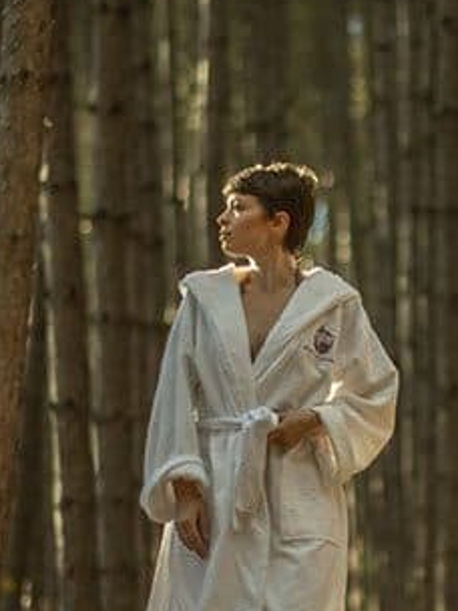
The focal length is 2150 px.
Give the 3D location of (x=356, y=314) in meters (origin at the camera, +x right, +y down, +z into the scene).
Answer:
(0.40, 0.03, 6.72)

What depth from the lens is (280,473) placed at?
645 cm

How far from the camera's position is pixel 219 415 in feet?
21.5

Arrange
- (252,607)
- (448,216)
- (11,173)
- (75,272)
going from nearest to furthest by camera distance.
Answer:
(252,607) < (11,173) < (75,272) < (448,216)

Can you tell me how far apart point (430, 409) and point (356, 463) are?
848cm

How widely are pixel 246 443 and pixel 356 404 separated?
0.39 meters

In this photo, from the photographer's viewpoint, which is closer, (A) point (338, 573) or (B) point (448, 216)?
(A) point (338, 573)

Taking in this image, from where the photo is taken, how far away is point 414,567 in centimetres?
1580

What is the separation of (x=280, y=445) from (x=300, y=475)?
110mm

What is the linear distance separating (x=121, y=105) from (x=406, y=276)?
14.5 feet

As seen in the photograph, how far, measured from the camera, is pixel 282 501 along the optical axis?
6415mm

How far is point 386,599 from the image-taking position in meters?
19.7

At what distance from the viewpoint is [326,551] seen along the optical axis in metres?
6.42

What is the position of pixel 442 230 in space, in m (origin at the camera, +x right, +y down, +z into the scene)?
(1.41, -0.50, 14.21)

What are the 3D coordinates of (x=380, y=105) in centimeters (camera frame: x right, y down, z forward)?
(134, -177, 1910)

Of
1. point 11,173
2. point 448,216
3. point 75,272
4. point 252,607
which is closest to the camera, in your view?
point 252,607

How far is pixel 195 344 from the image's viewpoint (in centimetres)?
662

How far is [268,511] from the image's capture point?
6426 mm

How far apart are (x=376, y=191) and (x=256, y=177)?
543 inches

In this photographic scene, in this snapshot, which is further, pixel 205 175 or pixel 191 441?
pixel 205 175

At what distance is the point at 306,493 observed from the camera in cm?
646

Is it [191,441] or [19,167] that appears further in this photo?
[19,167]

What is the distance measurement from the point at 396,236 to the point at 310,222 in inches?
460
